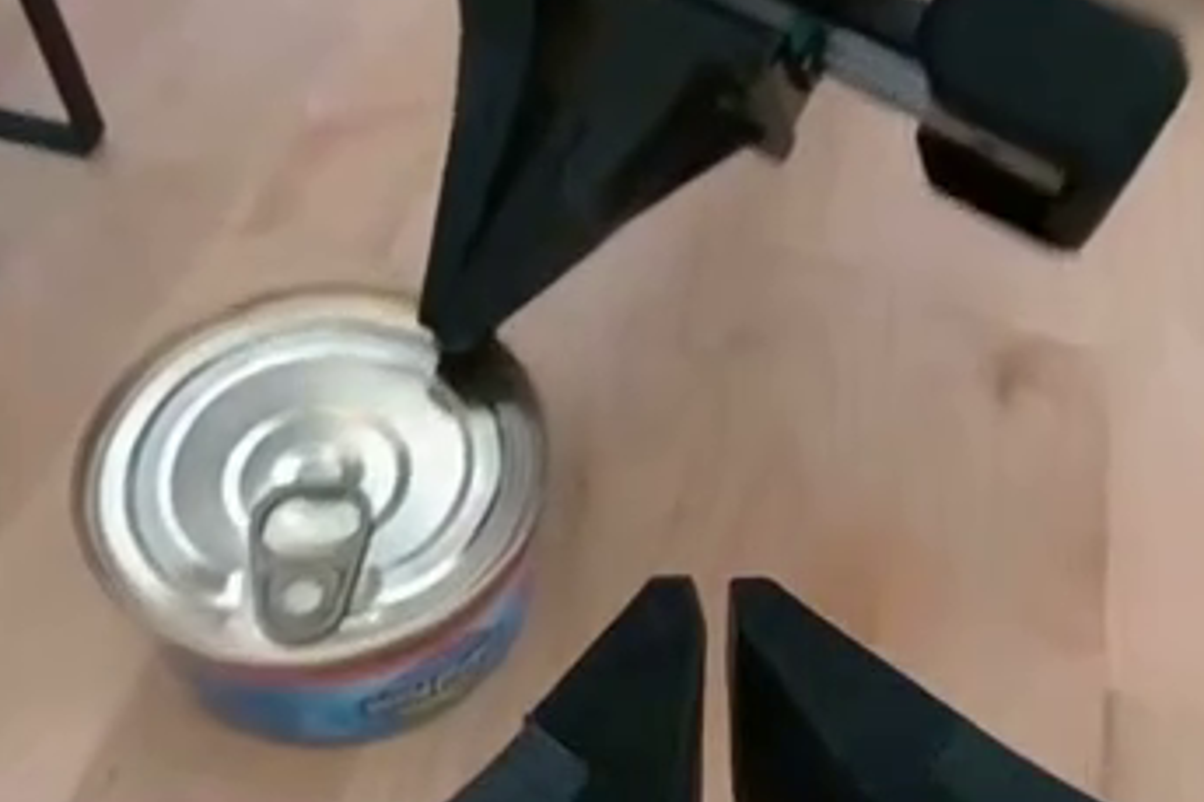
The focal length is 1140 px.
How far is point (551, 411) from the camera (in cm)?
27.2
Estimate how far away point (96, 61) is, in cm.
35.2
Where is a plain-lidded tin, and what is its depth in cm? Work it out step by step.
Position in the image: (309, 488)
Endpoints: (190, 334), (481, 675)
Span in the image = sqrt((481 - 190)**2 + (675 - 334)**2) = 448 px
Actual span ~ 8.8 cm
Depth = focal length * actual span / span in the image = 1140 * 8.8 / 448 = 22.4 cm
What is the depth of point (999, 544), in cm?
25.4
